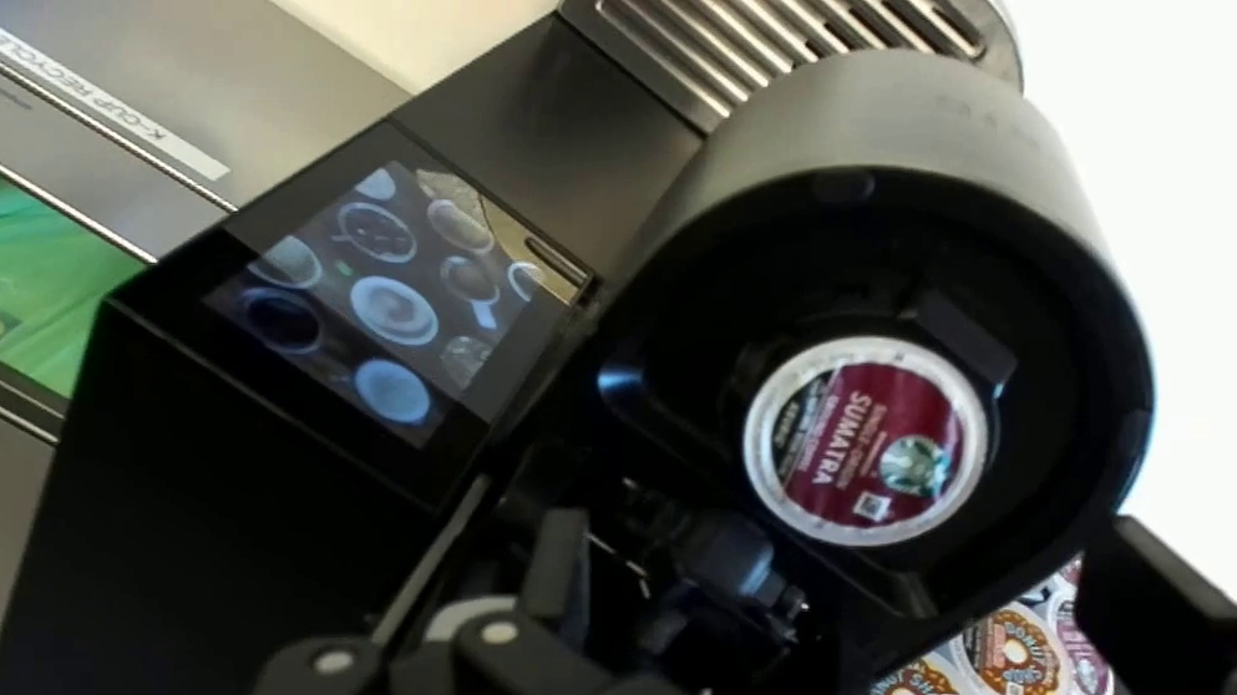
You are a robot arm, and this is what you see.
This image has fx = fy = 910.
What's the distance to the capsule from the camera position (cm)?

about 19.4 cm

I'm wondering whether the capsule is less wide than 10 cm. True or false?

true

